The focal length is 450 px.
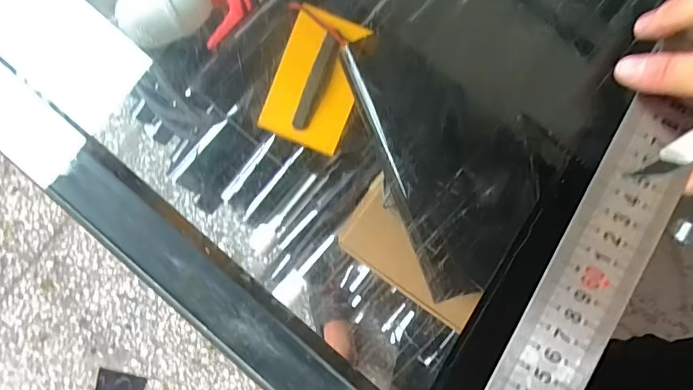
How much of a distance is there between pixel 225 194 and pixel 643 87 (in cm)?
77.3

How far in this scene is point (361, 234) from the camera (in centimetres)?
75.9

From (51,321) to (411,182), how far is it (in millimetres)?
962

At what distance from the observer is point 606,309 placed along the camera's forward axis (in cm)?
20.4

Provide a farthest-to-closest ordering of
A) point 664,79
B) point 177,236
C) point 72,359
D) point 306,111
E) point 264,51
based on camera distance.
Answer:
point 72,359 → point 264,51 → point 306,111 → point 177,236 → point 664,79

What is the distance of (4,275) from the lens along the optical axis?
1093 mm

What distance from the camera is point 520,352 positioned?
0.204m

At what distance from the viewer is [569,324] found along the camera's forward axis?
0.205 m

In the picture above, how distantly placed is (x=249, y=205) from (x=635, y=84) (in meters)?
0.760

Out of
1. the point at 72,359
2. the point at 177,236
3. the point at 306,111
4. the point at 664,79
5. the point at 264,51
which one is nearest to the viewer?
the point at 664,79

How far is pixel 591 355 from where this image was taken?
0.203 meters

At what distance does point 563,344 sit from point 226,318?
167mm

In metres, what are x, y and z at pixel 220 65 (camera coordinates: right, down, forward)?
(-0.243, -0.250, 0.869)

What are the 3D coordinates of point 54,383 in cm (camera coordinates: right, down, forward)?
(-70.9, 45.9, 109.4)

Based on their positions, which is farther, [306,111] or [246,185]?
[246,185]

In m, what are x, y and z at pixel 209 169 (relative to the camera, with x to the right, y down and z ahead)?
(-0.274, -0.050, 0.897)

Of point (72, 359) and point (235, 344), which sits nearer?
point (235, 344)

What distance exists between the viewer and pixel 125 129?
3.593ft

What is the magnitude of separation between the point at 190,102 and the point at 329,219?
0.367 meters

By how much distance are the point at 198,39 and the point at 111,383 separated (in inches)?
31.94

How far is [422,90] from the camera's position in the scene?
0.712 metres

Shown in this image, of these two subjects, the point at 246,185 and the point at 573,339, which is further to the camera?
the point at 246,185

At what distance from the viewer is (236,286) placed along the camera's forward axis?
0.794 feet
